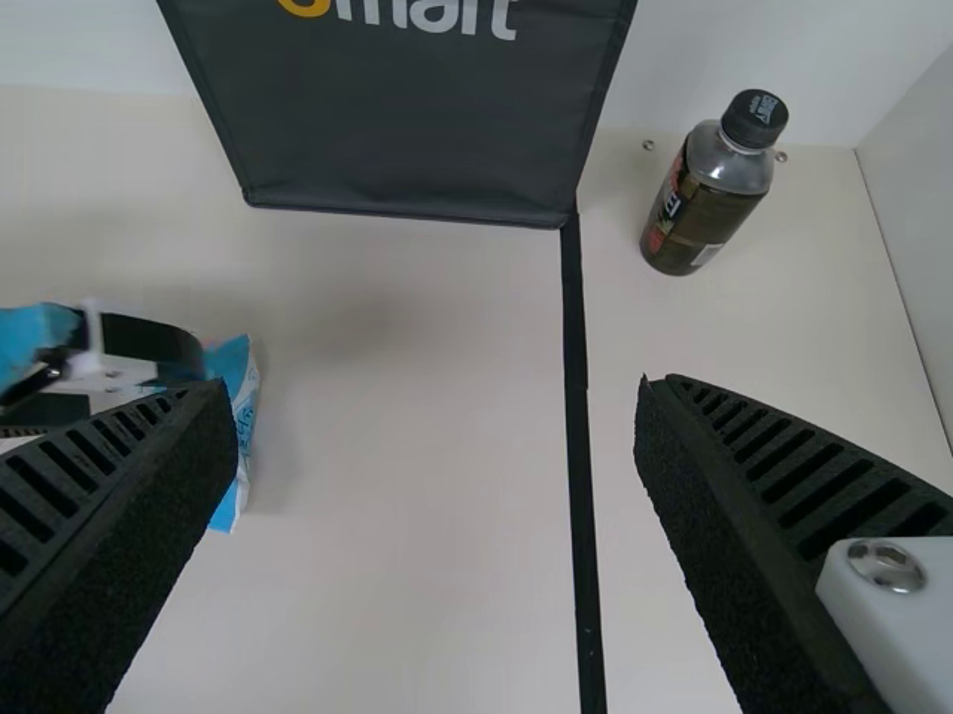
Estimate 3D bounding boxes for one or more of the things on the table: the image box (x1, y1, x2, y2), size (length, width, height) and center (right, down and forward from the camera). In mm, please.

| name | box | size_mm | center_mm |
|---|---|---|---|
| brown plastic bottle | [640, 89, 789, 275] | [68, 50, 162] | [182, -127, 464] |

